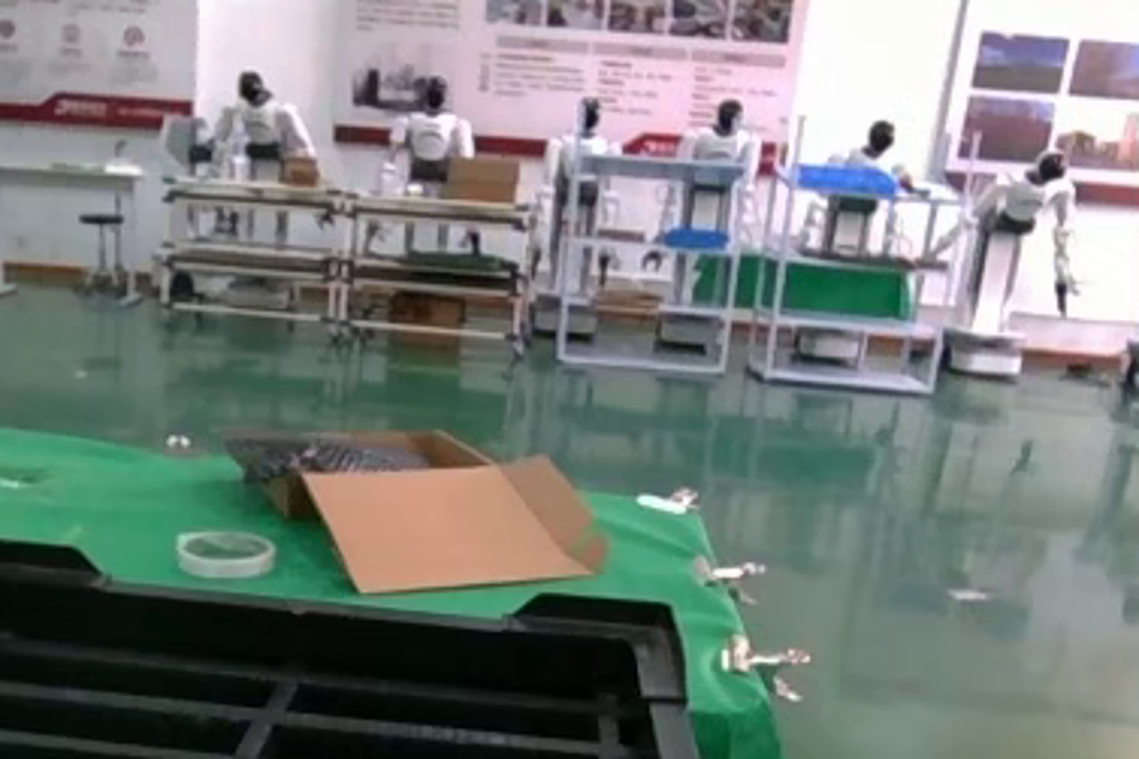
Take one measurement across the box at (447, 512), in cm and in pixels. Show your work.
Actual span ≈ 27.4 cm
Edges: (282, 512), (590, 512)
Span in the image = 590 - 282 = 308 px
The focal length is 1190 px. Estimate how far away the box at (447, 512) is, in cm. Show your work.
Distance from the camera = focal length * actual span / span in the image = 1190 * 27.4 / 308 = 105.9 cm
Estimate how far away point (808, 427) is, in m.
5.066
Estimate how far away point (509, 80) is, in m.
6.286
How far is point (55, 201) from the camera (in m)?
6.542
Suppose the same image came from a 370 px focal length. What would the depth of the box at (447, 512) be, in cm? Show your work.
Distance from the camera = focal length * actual span / span in the image = 370 * 27.4 / 308 = 32.9 cm
